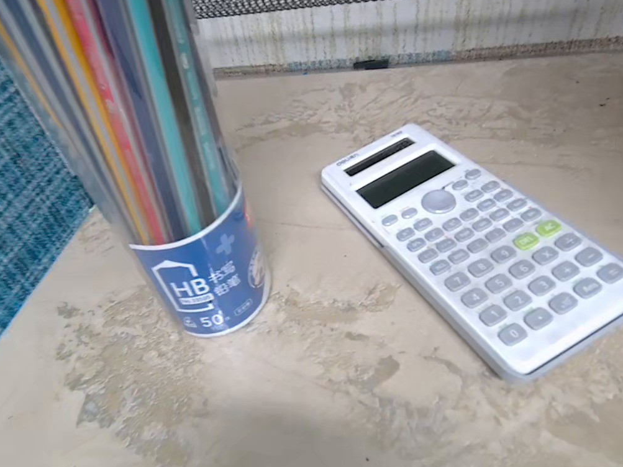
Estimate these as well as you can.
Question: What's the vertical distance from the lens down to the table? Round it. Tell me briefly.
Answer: The camera is at 18 cm.

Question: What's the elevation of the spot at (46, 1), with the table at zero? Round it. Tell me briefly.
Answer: It's 16 cm up.

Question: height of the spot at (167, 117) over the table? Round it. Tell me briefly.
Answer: Its height is 12 cm.

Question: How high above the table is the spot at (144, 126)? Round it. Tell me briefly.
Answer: It's 12 cm up.

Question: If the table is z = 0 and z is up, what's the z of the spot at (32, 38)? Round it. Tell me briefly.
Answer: It's 15 cm up.

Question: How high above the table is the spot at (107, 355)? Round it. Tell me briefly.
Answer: Its height is 0 cm.

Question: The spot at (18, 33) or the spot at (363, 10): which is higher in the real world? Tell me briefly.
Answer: It's the spot at (18, 33).

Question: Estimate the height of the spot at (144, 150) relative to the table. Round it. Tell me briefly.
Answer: It's 11 cm up.

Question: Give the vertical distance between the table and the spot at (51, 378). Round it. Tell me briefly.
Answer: It's 0 cm up.

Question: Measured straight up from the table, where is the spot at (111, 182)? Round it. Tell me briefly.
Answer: It's 10 cm up.

